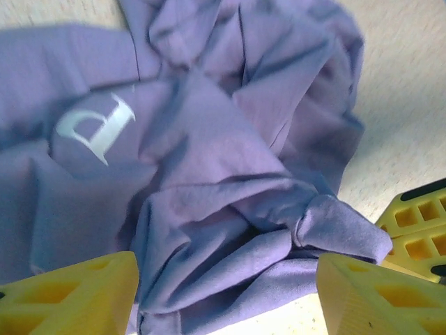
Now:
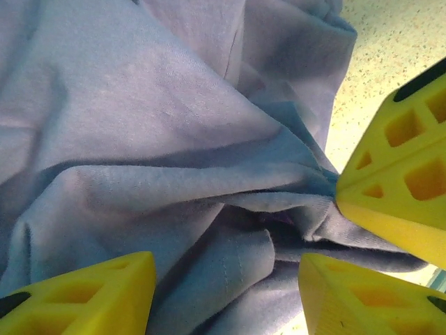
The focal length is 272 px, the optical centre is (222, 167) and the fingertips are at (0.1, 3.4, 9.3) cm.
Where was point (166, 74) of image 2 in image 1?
[245, 146]
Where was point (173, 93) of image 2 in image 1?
[245, 158]
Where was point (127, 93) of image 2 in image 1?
[220, 154]
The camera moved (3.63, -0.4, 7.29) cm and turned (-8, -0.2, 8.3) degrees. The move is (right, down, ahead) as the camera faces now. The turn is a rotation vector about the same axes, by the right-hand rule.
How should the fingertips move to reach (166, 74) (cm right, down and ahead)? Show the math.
In image 1: (245, 146)
Lens distortion: small
With the camera's turn undone = (245, 146) rotated by (8, 0.2, -8.3) degrees = (240, 104)
Parallax in x = 240 - 166 = 74 px
Pixels from centre = 240 - 222 = 18 px
Depth = (focal length * move right - pixels from centre * move ahead) / parallax = (272 * 3.63 - 18 * 7.29) / 74 = (987.36 - 131.22) / 74 = 856.14 / 74 = 11.6 cm
Right of the camera = (x - centre x) * depth / focal length = (166 - 222) * 11.6 / 272 = -2.4 cm
Down from the camera = (y - centre y) * depth / focal length = (74 - 167) * 11.6 / 272 = -4.0 cm
From the fingertips = (right, down, depth) - fingertips = (-2.4, -4.0, 11.6) - (0.1, 3.4, 9.3) = (-2.5, -7.4, 2.3) cm
Between the fingers? no
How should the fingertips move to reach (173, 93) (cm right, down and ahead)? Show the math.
In image 1: (245, 158)
Lens distortion: small
With the camera's turn undone = (245, 158) rotated by (8, 0.2, -8.3) degrees = (242, 116)
Parallax in x = 242 - 173 = 69 px
Pixels from centre = 242 - 222 = 20 px
Depth = (focal length * move right - pixels from centre * move ahead) / parallax = (272 * 3.63 - 20 * 7.29) / 69 = (987.36 - 145.8) / 69 = 841.56 / 69 = 12.2 cm
Right of the camera = (x - centre x) * depth / focal length = (173 - 222) * 12.2 / 272 = -2.2 cm
Down from the camera = (y - centre y) * depth / focal length = (93 - 167) * 12.2 / 272 = -3.3 cm
From the fingertips = (right, down, depth) - fingertips = (-2.2, -3.3, 12.2) - (0.1, 3.4, 9.3) = (-2.3, -6.7, 2.9) cm
Between the fingers? no
